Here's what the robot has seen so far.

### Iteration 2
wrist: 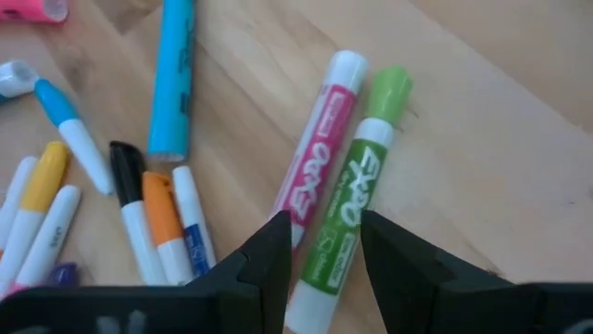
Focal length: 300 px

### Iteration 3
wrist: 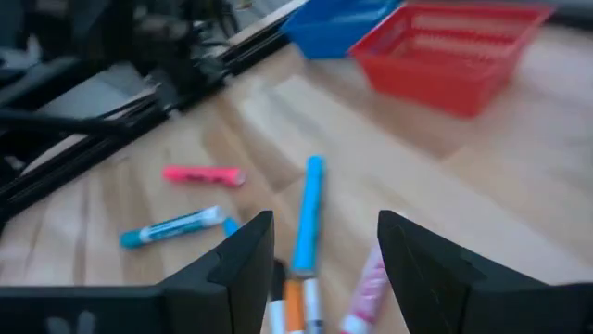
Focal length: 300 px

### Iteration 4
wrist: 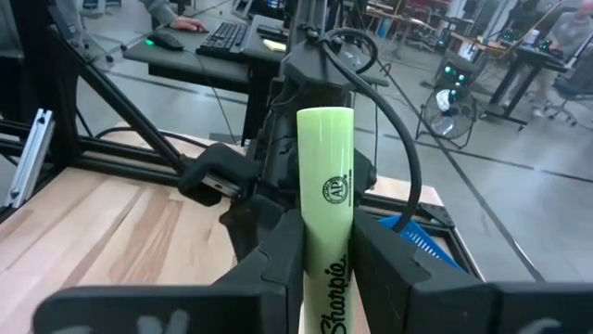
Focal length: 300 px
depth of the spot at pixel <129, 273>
39.7 cm
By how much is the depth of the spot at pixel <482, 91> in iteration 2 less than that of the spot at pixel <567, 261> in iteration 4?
195.1 cm
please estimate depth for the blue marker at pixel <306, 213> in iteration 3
26.2 cm
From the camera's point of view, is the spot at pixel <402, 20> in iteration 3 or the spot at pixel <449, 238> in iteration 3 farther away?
the spot at pixel <402, 20> in iteration 3
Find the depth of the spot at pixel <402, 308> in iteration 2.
7.3 cm
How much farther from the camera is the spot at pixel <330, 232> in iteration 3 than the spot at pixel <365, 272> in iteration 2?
12.9 cm
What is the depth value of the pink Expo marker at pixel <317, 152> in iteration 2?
13.0 cm
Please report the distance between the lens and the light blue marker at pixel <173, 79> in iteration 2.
15.4 cm
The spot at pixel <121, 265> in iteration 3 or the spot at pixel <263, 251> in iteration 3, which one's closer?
the spot at pixel <263, 251> in iteration 3
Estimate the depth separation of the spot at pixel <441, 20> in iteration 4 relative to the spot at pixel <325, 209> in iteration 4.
449.7 cm
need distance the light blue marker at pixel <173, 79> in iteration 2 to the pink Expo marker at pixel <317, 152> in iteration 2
8.6 cm
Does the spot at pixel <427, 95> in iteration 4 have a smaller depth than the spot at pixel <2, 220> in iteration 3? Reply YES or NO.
NO
